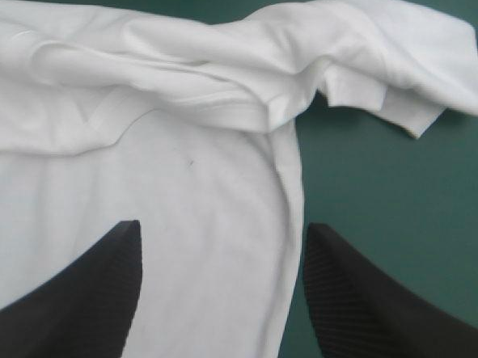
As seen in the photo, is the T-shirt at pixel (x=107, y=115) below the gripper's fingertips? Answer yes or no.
no
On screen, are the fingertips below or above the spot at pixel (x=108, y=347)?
above
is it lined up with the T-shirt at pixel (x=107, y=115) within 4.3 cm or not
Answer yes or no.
no
